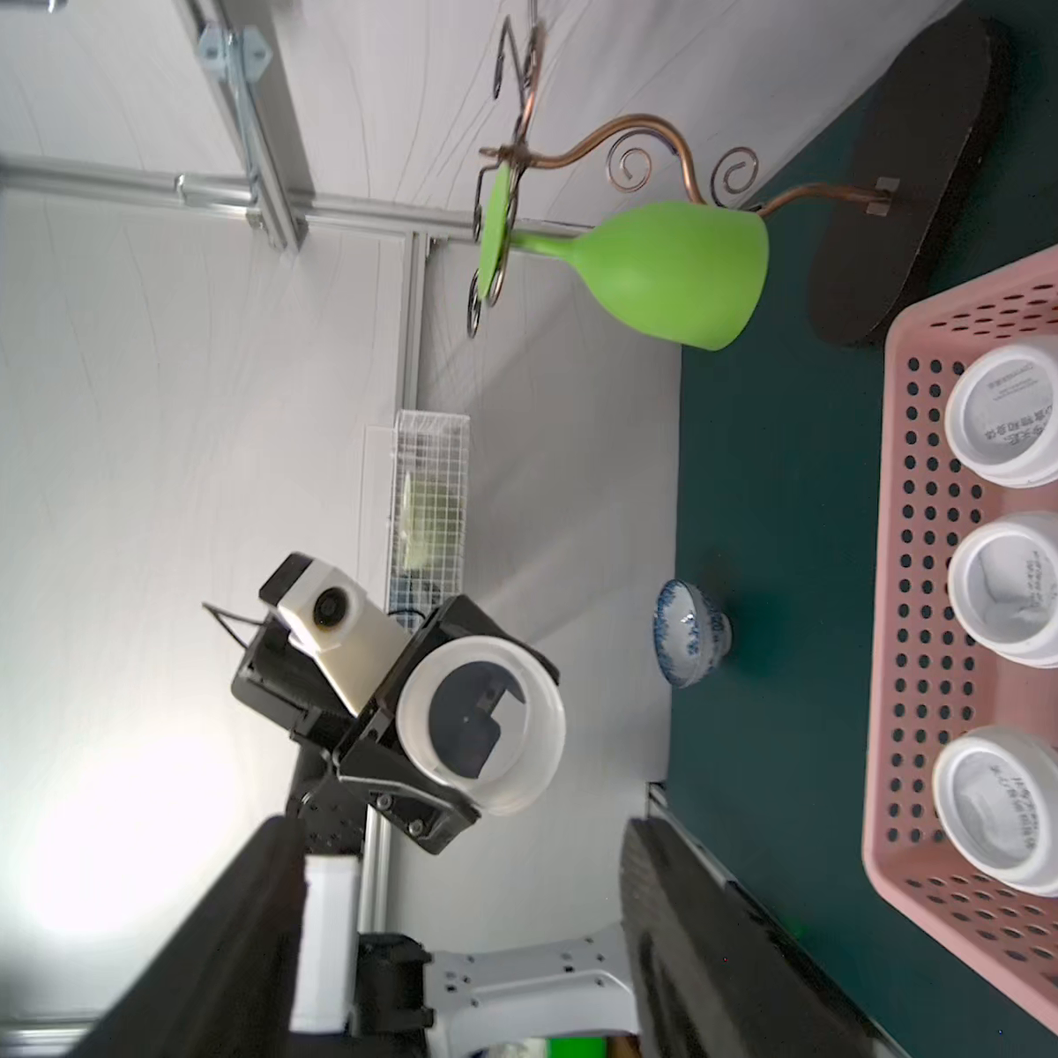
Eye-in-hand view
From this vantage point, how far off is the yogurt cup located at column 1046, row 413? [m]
0.282 metres
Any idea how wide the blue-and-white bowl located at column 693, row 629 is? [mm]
92 millimetres
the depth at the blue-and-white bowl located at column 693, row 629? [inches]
25.3 inches
